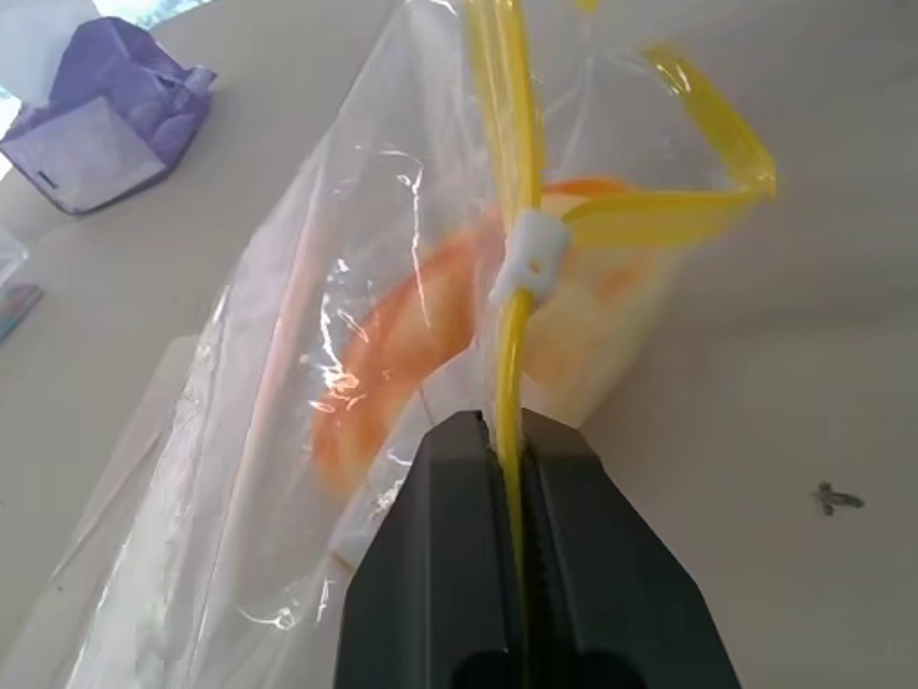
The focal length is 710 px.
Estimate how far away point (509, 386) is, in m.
0.079
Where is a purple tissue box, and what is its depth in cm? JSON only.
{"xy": [118, 127], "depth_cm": 41.4}
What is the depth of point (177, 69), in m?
0.475
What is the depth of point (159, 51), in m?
0.464
